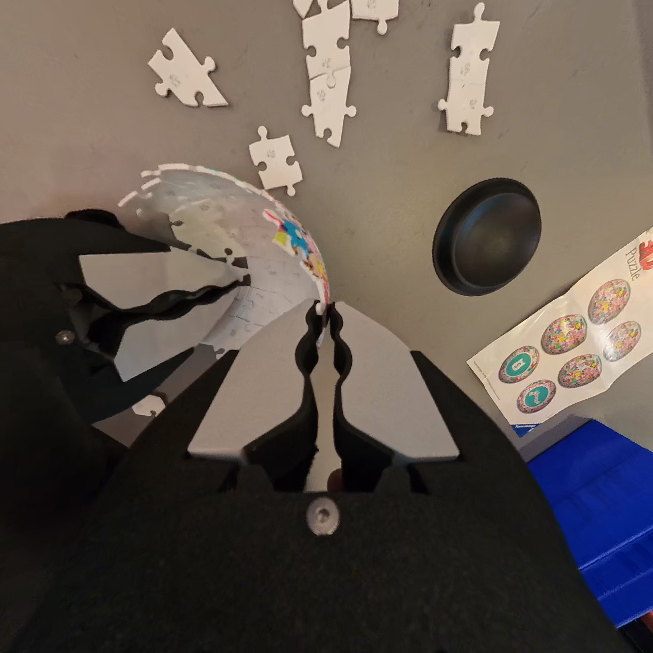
Please determine whether point x=512, y=230 is closer to the camera than point x=553, y=322. True or false?
Answer:
true
Depth of point x=571, y=303 from the viewer?
Answer:
about 10.1 in
Camera distance of point x=385, y=409?
Answer:
about 2.9 in
Is point x=456, y=484 more in the foreground than point x=374, y=132? True or false?
Answer:
true
